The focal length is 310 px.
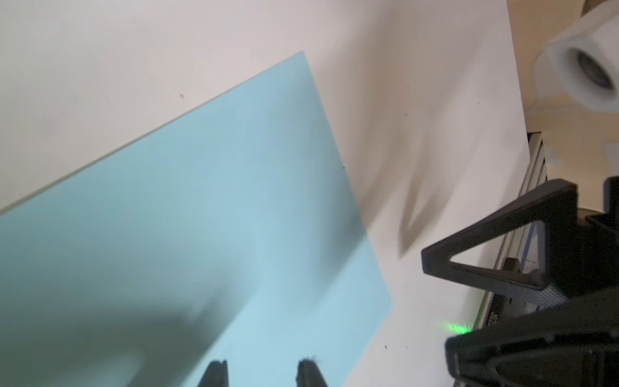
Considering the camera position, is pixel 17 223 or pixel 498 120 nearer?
pixel 17 223

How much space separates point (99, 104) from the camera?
0.255ft

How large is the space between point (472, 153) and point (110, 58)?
289 mm

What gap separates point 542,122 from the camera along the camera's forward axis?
1.624 feet

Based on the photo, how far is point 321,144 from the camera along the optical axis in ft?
0.48

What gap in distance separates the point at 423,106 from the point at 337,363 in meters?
0.16

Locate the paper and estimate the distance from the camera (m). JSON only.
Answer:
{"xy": [159, 215], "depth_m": 0.091}

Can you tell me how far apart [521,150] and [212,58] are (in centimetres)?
42.5

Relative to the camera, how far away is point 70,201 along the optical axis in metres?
0.07

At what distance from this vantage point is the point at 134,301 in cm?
8.6

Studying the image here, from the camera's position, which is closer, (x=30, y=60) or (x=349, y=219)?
(x=30, y=60)

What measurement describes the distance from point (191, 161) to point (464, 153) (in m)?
0.25

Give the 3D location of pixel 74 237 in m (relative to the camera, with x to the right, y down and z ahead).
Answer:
(-0.064, 0.011, 0.074)

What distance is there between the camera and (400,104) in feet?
0.66

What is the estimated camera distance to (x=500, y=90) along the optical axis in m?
0.35

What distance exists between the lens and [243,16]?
11.3cm

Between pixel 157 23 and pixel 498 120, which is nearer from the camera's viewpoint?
pixel 157 23

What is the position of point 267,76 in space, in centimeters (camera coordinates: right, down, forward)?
(-1.8, -4.4, 12.2)
